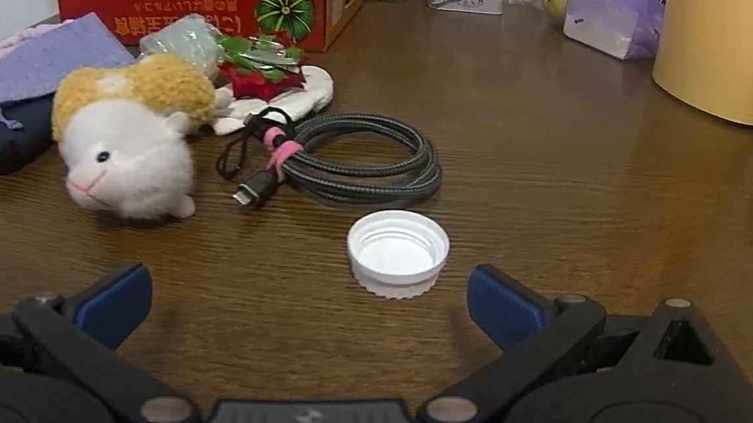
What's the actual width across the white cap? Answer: About 4.0 cm.
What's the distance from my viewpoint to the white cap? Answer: About 18.7 cm.
